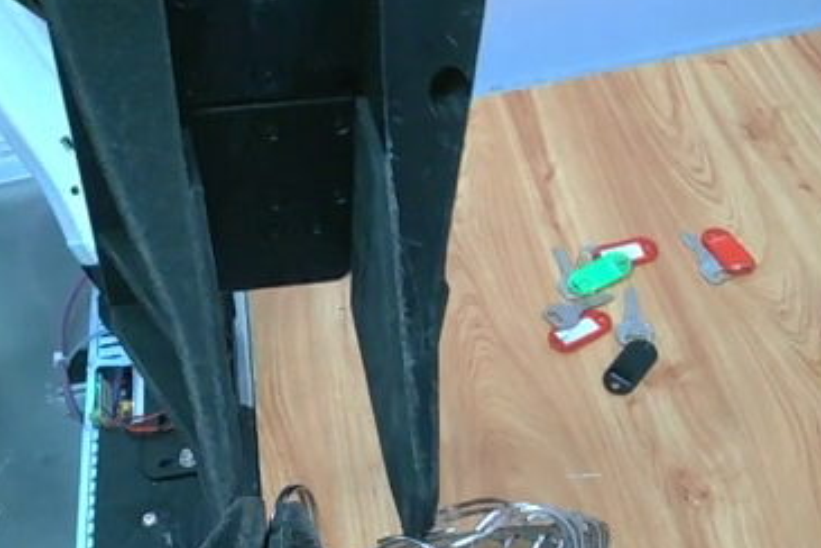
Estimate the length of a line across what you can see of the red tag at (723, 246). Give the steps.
True size: about 4.6 cm
Opposite edges: (706, 229), (748, 272)
Size in the image = sqrt((748 - 706)^2 + (272 - 229)^2) = 60 px
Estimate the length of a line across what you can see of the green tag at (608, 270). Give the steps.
True size: about 5.4 cm
Opposite edges: (567, 289), (631, 260)
Size in the image = sqrt((631 - 567)^2 + (289 - 260)^2) = 70 px
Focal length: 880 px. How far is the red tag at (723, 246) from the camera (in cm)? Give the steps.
Distance from the camera = focal length * true size / size in the image = 880 * 4.6 / 60 = 67.5 cm
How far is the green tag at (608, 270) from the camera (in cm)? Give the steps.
Distance from the camera = focal length * true size / size in the image = 880 * 5.4 / 70 = 67.9 cm
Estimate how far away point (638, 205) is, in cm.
68.1
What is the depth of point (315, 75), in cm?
17.1
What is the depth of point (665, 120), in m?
0.726
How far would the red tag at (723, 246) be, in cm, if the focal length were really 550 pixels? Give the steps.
Distance from the camera = focal length * true size / size in the image = 550 * 4.6 / 60 = 42.2 cm
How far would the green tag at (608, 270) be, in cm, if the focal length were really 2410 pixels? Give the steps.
Distance from the camera = focal length * true size / size in the image = 2410 * 5.4 / 70 = 185.9 cm
